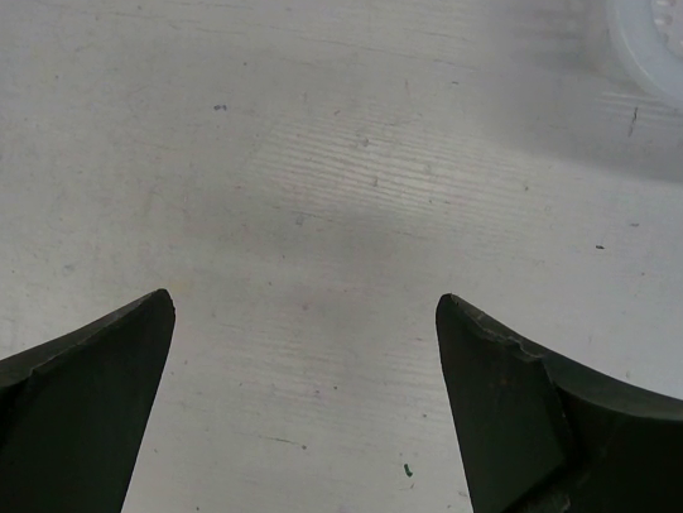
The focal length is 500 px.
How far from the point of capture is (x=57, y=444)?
0.280 feet

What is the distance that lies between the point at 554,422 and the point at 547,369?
0.049 ft

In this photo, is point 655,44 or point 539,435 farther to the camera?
point 655,44

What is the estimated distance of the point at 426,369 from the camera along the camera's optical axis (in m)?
0.284

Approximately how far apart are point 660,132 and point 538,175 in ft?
0.221

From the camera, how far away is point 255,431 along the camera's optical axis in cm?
29.1

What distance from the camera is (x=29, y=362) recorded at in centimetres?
8.9

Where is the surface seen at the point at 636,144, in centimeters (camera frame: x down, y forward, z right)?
(-6.0, 26.8, 15.8)

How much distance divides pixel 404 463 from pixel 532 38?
247 mm

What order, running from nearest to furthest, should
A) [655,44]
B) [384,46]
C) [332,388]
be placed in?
[655,44] → [384,46] → [332,388]

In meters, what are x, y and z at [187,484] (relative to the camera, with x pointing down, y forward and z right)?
(0.138, 0.296, -0.093)

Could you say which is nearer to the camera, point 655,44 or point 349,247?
point 655,44

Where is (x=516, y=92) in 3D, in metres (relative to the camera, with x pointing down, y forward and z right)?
(-0.088, 0.267, 0.094)

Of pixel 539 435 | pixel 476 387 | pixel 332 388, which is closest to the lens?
pixel 539 435

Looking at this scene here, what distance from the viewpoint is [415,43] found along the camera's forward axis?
26.7 centimetres

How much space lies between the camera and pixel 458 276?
278 mm

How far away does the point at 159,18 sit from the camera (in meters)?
0.269

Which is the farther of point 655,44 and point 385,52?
point 385,52

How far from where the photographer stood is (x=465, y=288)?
0.915 feet

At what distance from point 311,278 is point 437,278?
0.071 metres

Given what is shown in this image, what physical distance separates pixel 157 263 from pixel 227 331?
0.187 feet

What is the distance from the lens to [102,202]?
0.921 feet

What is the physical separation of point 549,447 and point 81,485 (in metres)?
0.086
